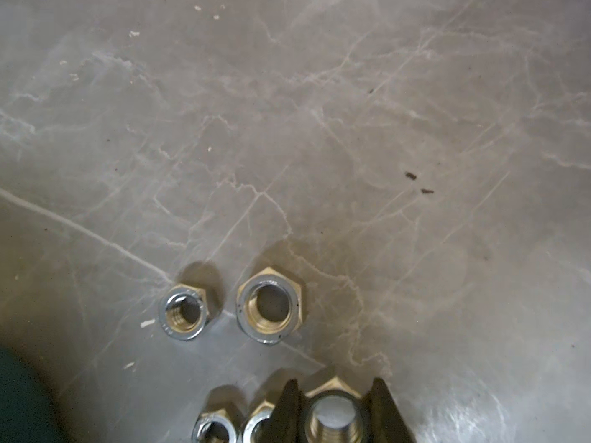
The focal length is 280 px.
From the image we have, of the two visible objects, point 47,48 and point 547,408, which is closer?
point 547,408

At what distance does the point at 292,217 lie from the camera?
0.382 ft

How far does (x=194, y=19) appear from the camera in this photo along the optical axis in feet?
0.43

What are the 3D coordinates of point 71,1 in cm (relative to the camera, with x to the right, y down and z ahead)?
(-9.7, -9.0, 14.1)

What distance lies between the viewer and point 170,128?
0.421 feet

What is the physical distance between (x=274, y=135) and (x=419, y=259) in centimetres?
7.6

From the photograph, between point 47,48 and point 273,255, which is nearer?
point 273,255

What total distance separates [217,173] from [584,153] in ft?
0.48

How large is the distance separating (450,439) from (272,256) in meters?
0.10

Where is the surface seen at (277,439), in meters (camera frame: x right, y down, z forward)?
(-0.004, 0.049, 0.067)

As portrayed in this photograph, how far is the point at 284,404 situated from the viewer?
7.9cm

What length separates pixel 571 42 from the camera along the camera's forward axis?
0.10 metres

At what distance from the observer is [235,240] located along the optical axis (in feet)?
0.39

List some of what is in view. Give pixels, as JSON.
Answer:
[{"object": "silver metal hex nut", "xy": [335, 428]}]

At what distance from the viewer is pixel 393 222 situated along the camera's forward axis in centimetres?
11.0

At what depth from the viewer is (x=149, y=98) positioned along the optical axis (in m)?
0.13

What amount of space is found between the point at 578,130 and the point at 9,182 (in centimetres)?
23.8
